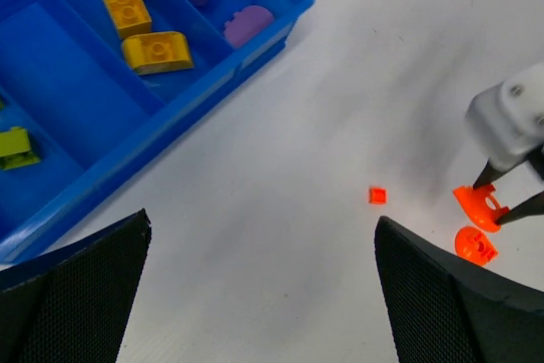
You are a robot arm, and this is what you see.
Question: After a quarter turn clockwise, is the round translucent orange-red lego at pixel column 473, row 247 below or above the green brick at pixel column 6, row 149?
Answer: below

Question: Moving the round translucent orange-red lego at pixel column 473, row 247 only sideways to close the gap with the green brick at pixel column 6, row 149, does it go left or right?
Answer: left

